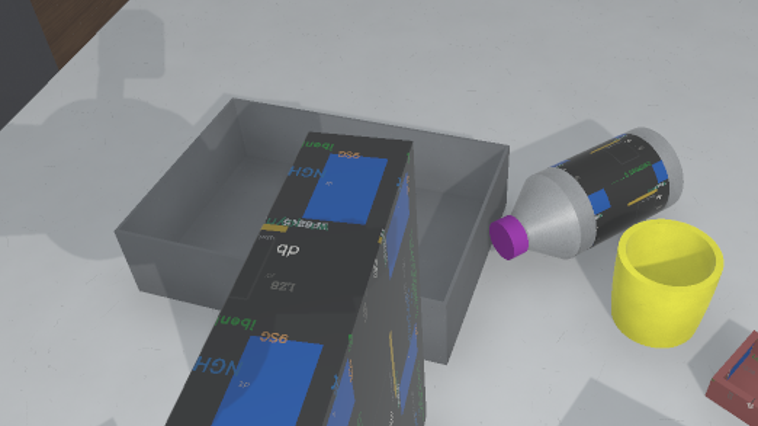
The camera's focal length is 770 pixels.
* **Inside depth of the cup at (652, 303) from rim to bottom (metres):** 0.06m
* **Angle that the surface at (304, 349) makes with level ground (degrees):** 0°
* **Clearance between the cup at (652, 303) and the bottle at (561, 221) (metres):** 0.03m
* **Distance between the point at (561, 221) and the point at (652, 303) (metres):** 0.09m
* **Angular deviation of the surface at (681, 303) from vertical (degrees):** 1°
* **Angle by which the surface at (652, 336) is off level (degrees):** 84°
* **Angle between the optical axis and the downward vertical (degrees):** 48°
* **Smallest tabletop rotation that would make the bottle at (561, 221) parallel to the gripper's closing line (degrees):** 33°
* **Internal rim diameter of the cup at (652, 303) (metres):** 0.06m
